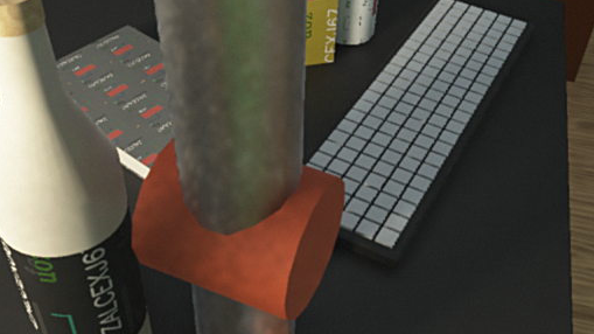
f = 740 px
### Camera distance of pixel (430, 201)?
approximately 0.671 m

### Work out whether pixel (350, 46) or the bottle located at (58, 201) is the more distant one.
pixel (350, 46)

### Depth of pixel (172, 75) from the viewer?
approximately 0.305 m

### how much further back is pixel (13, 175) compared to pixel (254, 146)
approximately 0.090 m

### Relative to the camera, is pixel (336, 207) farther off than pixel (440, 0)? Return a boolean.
false

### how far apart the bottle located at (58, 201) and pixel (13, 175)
approximately 0.027 m

